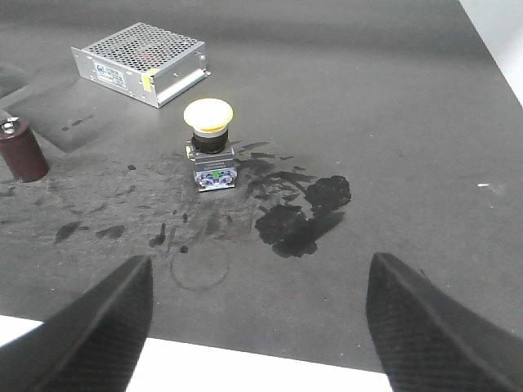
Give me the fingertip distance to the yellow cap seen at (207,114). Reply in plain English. From the end effector fingertips to the yellow cap seen at (207,114) it is 21.9 centimetres.
